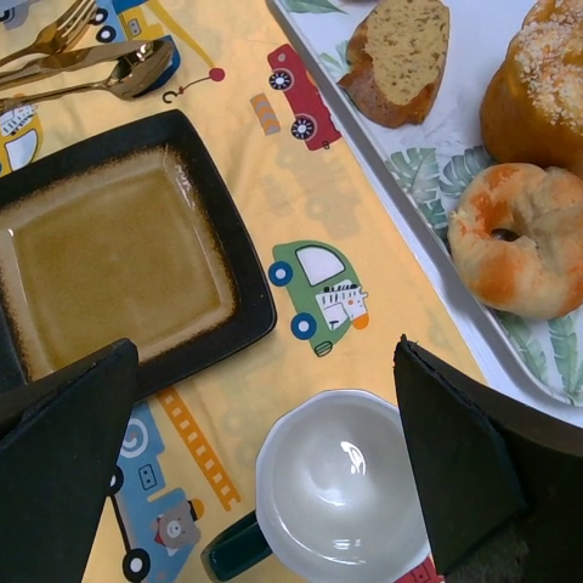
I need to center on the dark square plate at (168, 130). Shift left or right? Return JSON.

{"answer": "left"}

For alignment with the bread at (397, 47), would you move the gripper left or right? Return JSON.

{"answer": "right"}

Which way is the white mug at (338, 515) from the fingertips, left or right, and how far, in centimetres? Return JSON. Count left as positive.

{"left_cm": -3.9}

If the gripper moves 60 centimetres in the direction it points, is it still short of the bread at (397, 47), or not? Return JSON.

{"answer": false}

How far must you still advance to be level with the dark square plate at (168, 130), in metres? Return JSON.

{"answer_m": 0.246}

